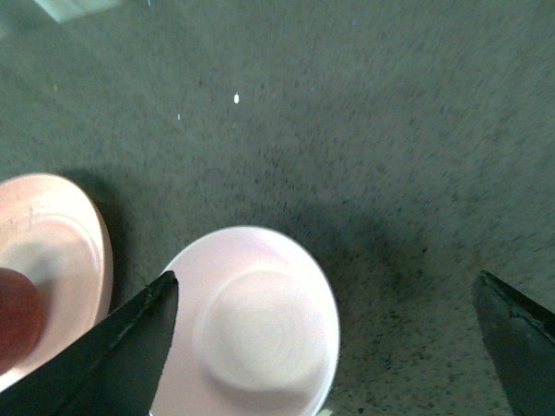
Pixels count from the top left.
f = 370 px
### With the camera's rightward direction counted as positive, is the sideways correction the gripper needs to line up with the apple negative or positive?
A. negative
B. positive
A.

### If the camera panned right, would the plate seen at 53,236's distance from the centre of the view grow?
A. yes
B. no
A.

